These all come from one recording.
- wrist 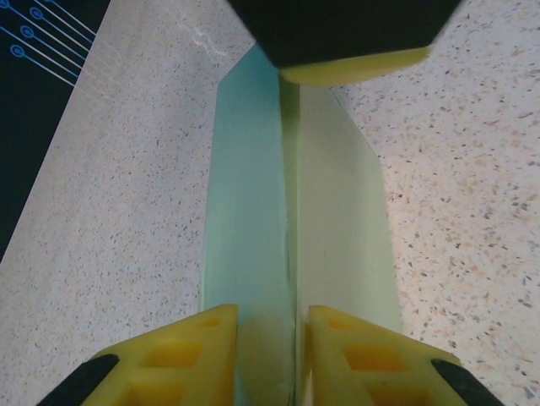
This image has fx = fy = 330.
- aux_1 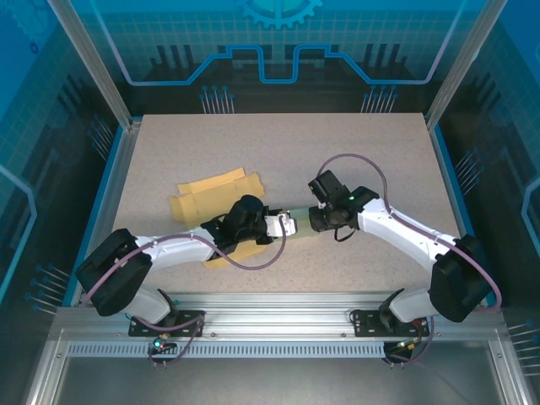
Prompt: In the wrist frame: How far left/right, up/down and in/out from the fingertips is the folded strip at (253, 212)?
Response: About 0.7 cm to the left, 2.3 cm up and 2.2 cm forward.

